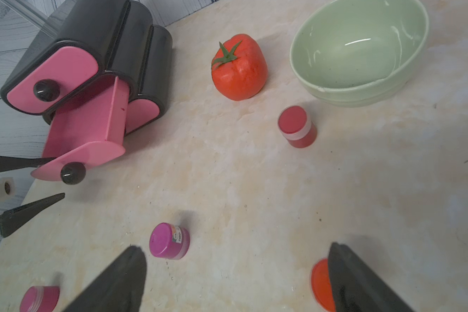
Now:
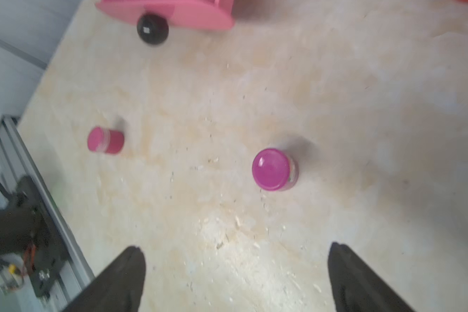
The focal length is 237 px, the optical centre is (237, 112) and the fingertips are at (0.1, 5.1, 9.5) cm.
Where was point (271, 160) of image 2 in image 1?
[159, 231]
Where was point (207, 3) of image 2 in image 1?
[99, 140]
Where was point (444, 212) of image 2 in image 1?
[267, 212]
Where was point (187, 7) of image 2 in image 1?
[90, 148]
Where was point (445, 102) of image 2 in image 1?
[251, 150]
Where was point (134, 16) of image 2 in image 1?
[59, 167]
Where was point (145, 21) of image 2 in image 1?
[67, 169]
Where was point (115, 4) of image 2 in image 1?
[46, 164]
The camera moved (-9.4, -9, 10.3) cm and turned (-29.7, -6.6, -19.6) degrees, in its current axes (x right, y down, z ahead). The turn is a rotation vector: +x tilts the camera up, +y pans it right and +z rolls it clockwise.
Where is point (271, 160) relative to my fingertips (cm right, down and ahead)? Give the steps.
Match in image 1: (159, 231)
Lens distortion: small
With the camera's turn undone = (159, 231) rotated by (29.7, 6.6, 19.6) degrees = (182, 76)
Disparity in x = 182 − 271 = -89 px
Pixels from centre = 182 − 237 = -55 px
Depth = (focal length × move right − pixels from centre × move ahead) / disparity = (237 × (-9.4) − (-55) × 10.3) / (-89) = (-2227.8 − (-566.5)) / (-89) = -1661.3 / (-89) = 18.7 cm
Right of the camera ≈ 2.6 cm
Down from the camera ≈ 3.5 cm
From the fingertips = (right, down, depth) − fingertips = (2.6, 3.5, 18.7) − (0.1, 5.1, 9.5) = (2.5, -1.6, 9.2) cm
Between the fingers? no
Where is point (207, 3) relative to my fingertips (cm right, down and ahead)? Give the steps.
Match in image 1: (99, 140)
Lens distortion: small
With the camera's turn undone = (99, 140) rotated by (29.7, 6.6, 19.6) degrees = (139, -33)
Disparity in x = 139 − 207 = -68 px
Pixels from centre = 139 − 237 = -98 px
Depth = (focal length × move right − pixels from centre × move ahead) / disparity = (237 × (-9.4) − (-98) × 10.3) / (-68) = (-2227.8 − (-1009.4)) / (-68) = -1218.4 / (-68) = 17.9 cm
Right of the camera ≈ -2.3 cm
Down from the camera ≈ -7.7 cm
From the fingertips = (right, down, depth) − fingertips = (-2.3, -7.7, 17.9) − (0.1, 5.1, 9.5) = (-2.4, -12.8, 8.4) cm
Between the fingers? no
